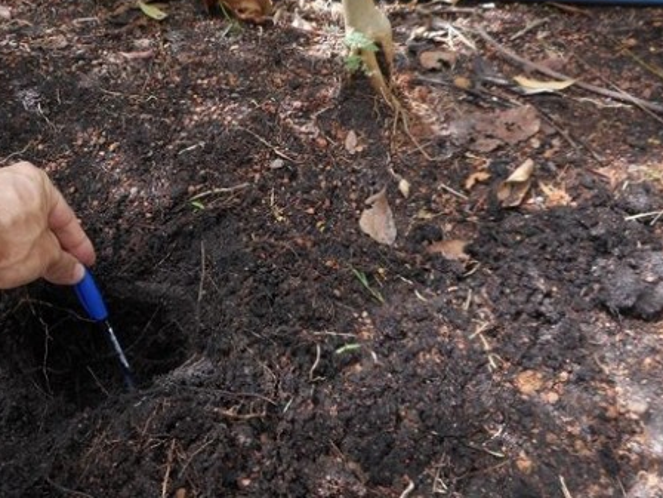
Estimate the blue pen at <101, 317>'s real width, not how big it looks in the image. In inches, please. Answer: ~0.5 inches.
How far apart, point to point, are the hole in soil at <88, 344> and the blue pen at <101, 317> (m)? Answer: ~0.065 metres.
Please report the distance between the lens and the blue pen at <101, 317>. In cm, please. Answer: ~83.9 centimetres.
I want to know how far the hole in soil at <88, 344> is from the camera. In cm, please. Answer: ~89.0 centimetres.
